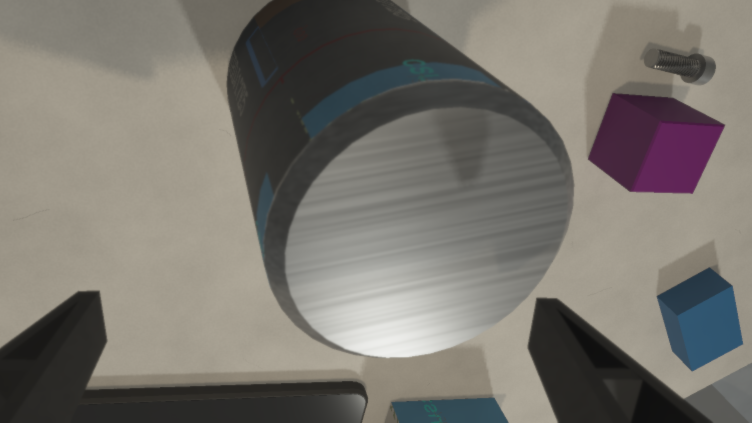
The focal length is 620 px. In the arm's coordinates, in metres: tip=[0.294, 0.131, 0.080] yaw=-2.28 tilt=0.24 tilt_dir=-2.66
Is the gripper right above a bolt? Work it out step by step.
Bolt: at (682, 65)
Spot straight below the gripper: (308, 287)
Gap right in the picture: about 0.174 m
Gap up in the picture: about 0.009 m
Picture right, in the arm's axes = (cos(yaw), sin(yaw)) = (cos(-2.28), sin(-2.28)) = (-0.651, -0.759)
Picture up, in the arm's axes = (-sin(yaw), cos(yaw)) = (0.759, -0.651)
Move = gap right * picture right + gap up * picture up = 0.174 * (-0.651, -0.759) + 0.009 * (0.759, -0.651) = (-0.106, -0.138) m
New position = tip + move = (0.294, 0.131) + (-0.106, -0.138) = (0.188, -0.007) m
Distance to move = sqrt((-0.106)^2 + (-0.138)^2) = 0.174 m
Lined up (within 0.02 m)? 0.174 >= 0.02, so no
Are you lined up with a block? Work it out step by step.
Block: at (654, 143)
Spot straight below the gripper: (308, 287)
Gap right in the picture: about 0.152 m
Gap up in the picture: about -0.014 m (as if seen from straight overhead; perspective puts the point's pixel above the landing spot)
Picture right, in the arm's axes = (cos(yaw), sin(yaw)) = (cos(-2.28), sin(-2.28)) = (-0.651, -0.759)
Picture up, in the arm's axes = (-sin(yaw), cos(yaw)) = (0.759, -0.651)
Move = gap right * picture right + gap up * picture up = 0.152 * (-0.651, -0.759) + (-0.014) * (0.759, -0.651) = (-0.110, -0.106) m
New position = tip + move = (0.294, 0.131) + (-0.110, -0.106) = (0.184, 0.025) m
Distance to move = sqrt((-0.110)^2 + (-0.106)^2) = 0.153 m
Lined up (within 0.02 m)? 0.153 >= 0.02, so no
